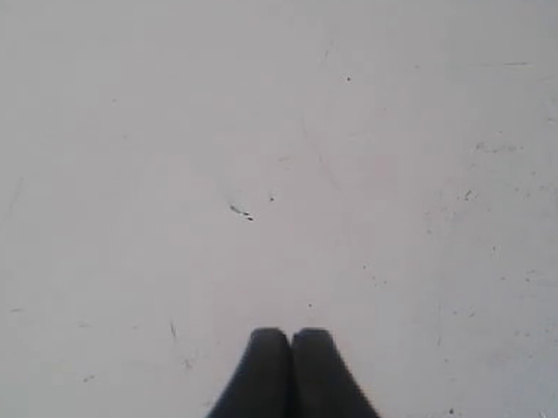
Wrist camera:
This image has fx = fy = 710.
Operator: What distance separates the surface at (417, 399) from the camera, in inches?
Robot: 10.4in from the camera.
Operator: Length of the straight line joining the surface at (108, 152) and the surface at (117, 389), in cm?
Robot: Estimated: 13.1cm.
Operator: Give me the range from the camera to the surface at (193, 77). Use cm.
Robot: It's roughly 39.6cm from the lens.
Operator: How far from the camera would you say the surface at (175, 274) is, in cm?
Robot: 30.0cm.
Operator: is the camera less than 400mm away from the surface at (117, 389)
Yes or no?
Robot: Yes
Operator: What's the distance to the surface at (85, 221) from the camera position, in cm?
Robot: 31.9cm, roughly.
